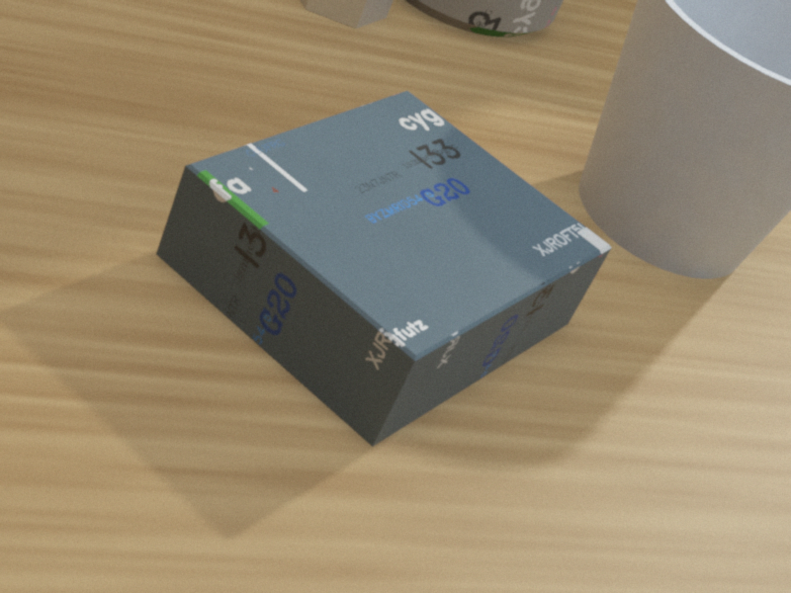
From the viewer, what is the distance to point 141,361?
33.3cm

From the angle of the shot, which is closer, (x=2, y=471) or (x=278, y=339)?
(x=2, y=471)

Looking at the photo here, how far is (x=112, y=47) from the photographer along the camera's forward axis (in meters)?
0.430

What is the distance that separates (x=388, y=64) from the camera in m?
0.483

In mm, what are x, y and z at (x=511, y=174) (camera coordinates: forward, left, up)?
(396, -32, 33)

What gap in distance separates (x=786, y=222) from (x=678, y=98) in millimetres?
108

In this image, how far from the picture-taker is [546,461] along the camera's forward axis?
35.7 cm

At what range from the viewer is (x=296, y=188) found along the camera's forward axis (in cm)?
35.4

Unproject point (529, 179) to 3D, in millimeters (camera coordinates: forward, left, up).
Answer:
(458, -42, 37)

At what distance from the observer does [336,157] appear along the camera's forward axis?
0.371 metres

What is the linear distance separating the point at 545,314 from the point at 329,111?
0.109 m

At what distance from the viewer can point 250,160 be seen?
0.356 meters

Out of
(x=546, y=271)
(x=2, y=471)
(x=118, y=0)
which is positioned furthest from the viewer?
(x=118, y=0)

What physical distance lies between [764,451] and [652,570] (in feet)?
0.228

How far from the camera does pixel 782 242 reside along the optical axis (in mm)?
486

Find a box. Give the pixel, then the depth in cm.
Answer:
(379, 258), 34.4 cm

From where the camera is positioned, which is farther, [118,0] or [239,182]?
[118,0]

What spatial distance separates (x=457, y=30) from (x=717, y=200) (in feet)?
0.455
